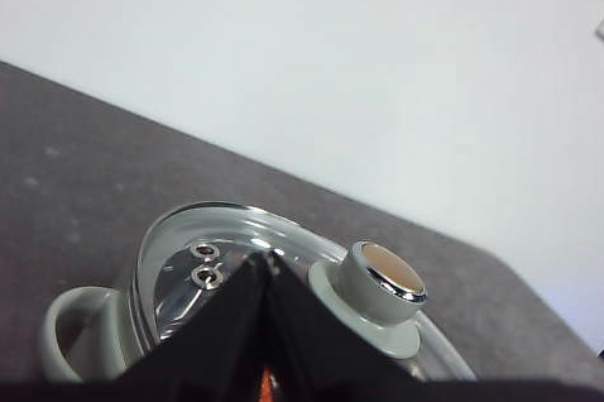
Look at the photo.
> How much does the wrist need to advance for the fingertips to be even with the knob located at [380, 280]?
133 millimetres.
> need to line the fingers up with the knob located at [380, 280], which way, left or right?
Right.
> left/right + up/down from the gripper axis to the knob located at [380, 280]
59 millimetres right; 88 millimetres down.
